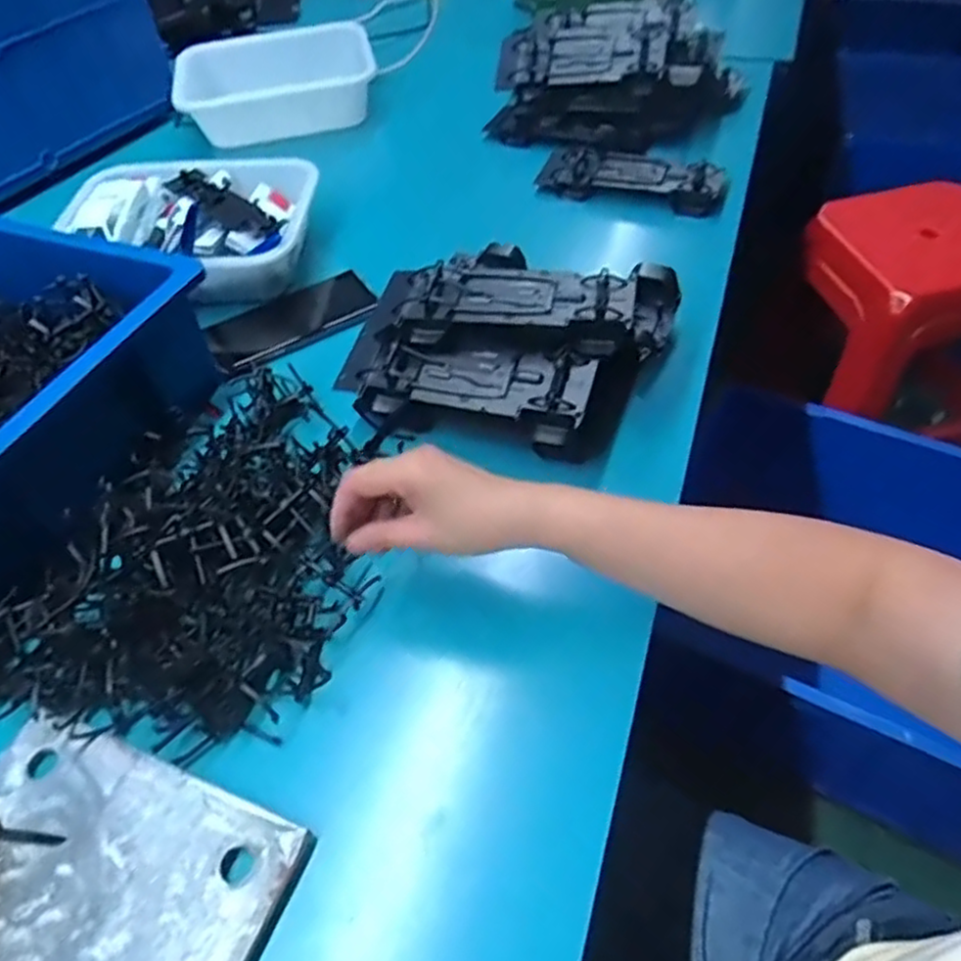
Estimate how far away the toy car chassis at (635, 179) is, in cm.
73.9
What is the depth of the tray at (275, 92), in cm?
88.8
